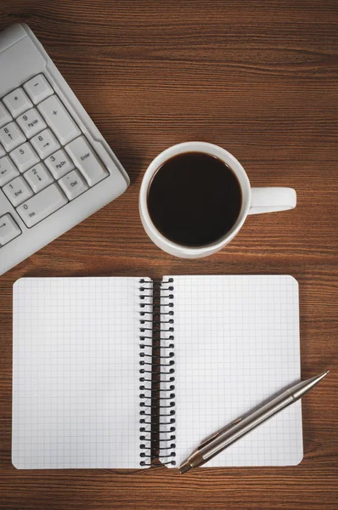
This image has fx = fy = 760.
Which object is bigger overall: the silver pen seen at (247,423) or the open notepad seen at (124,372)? the open notepad
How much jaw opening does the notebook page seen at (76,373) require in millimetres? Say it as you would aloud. ninety-eight millimetres
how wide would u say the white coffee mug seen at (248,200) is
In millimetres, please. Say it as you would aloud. seventy-seven millimetres
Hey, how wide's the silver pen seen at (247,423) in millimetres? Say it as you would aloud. eleven millimetres
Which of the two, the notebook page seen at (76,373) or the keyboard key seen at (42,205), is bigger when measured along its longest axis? the notebook page
